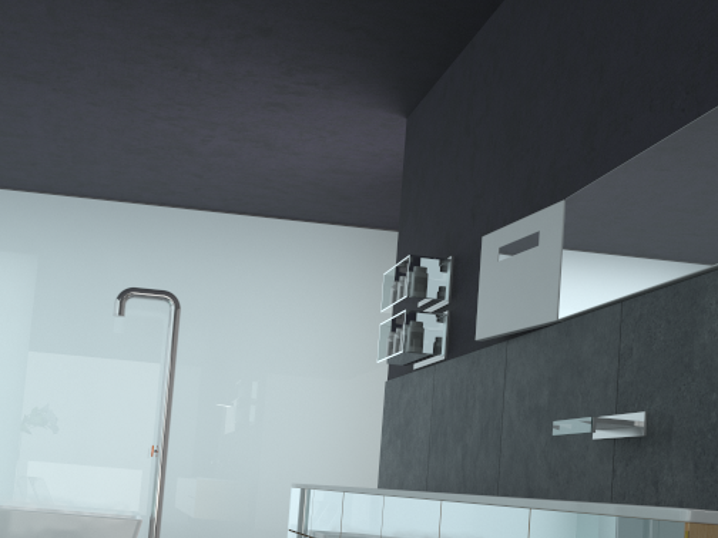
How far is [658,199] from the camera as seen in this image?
458cm

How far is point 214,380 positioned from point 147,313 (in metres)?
0.95

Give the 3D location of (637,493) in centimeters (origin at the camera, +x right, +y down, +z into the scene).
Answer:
(98, 79, 450)

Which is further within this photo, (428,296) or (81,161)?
(81,161)

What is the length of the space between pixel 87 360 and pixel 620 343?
8.41m

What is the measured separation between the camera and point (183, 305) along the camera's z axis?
12637 millimetres

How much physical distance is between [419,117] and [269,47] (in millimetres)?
1359

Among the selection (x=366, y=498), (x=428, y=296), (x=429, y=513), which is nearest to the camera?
(x=429, y=513)

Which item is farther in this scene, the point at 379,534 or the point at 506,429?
the point at 506,429

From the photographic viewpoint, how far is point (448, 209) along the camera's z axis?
7.79 meters

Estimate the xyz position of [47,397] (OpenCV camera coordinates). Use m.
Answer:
(-3.07, 1.27, 12.24)

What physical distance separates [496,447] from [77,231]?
736 cm

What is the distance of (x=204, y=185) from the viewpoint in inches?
465

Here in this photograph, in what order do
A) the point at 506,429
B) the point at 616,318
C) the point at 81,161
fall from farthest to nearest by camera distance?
the point at 81,161
the point at 506,429
the point at 616,318

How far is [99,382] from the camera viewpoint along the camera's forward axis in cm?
1236

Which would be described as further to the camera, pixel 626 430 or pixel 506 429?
pixel 506 429

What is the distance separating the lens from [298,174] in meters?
11.2

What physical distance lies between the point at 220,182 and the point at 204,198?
73cm

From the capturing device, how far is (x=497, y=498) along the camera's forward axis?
3664 millimetres

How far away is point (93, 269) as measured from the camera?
12.5 m

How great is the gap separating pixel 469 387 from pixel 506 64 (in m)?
1.73

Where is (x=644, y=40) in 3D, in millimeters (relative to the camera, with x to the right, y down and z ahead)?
(1088, -871, 5000)

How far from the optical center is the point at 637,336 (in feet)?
15.3
